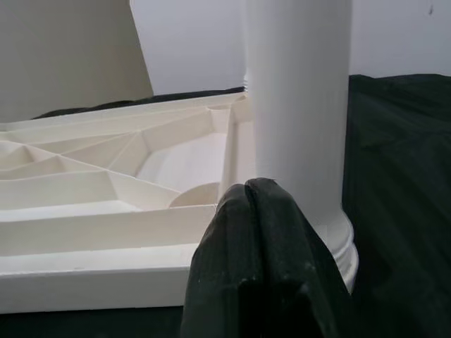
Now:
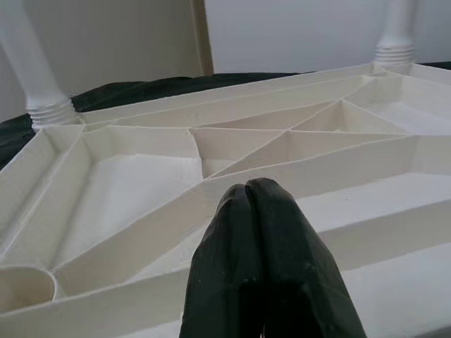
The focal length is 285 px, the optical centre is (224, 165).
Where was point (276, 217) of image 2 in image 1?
on the gripper
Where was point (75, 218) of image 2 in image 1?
out of view
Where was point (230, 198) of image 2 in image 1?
on the gripper
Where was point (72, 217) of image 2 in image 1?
out of view
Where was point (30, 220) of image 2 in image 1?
out of view
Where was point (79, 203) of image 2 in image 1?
out of view
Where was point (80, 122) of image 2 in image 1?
out of view
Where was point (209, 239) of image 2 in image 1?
on the gripper
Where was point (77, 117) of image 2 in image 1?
out of view
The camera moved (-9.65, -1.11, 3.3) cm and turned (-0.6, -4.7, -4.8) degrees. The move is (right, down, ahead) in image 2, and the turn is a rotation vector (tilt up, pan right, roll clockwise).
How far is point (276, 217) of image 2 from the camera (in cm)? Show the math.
Same point in image 1: it moves with the camera, so can't triangulate
Depth by eye: about 7.0 cm
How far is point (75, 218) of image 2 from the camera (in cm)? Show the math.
Same point in image 1: out of view, so can't triangulate
Depth by eye: about 21.1 cm
